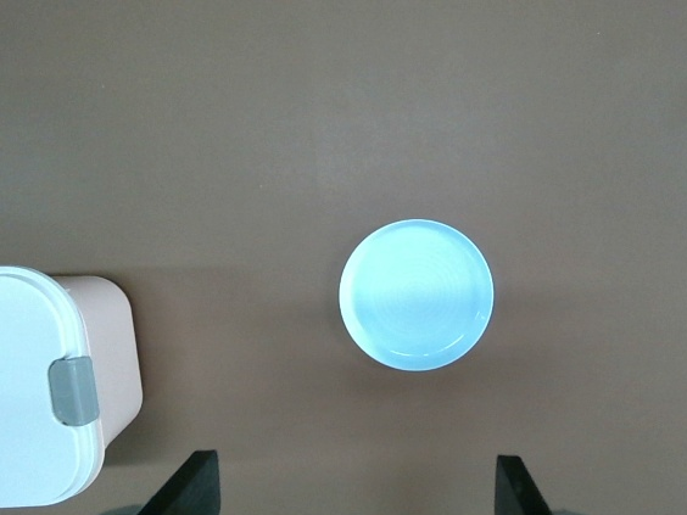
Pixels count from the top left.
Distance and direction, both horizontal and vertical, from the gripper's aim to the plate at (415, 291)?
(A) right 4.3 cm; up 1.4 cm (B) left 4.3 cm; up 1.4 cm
(A) right 4.3 cm; up 1.4 cm
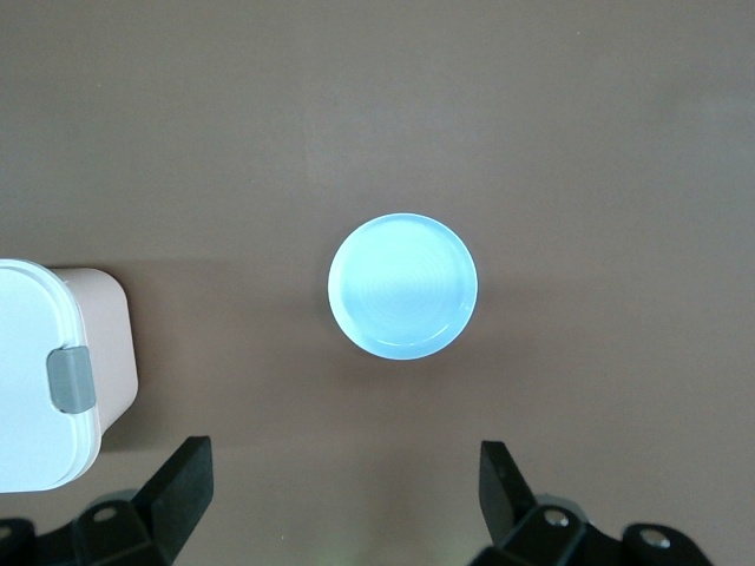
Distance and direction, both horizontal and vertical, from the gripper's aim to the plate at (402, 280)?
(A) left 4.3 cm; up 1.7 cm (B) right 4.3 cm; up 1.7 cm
(B) right 4.3 cm; up 1.7 cm
